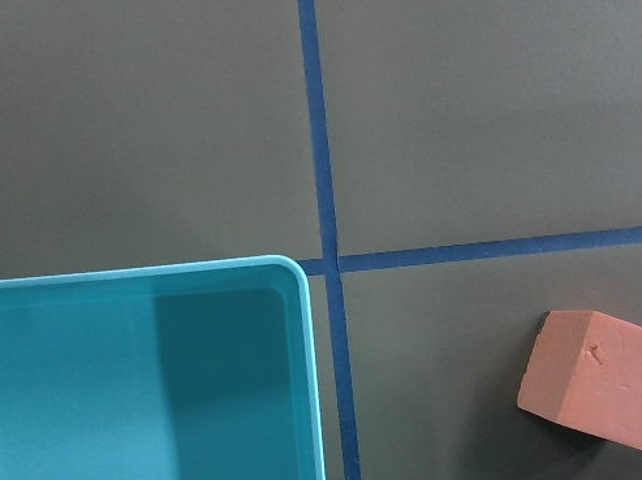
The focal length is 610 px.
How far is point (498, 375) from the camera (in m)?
0.37
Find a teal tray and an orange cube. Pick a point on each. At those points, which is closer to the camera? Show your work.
Teal tray: pixel (94, 442), depth ≈ 36.4 cm
Orange cube: pixel (606, 377), depth ≈ 30.9 cm
Comparison: 30.9 < 36.4
Closer: orange cube
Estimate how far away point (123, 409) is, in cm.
36.4
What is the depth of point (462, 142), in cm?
36.4
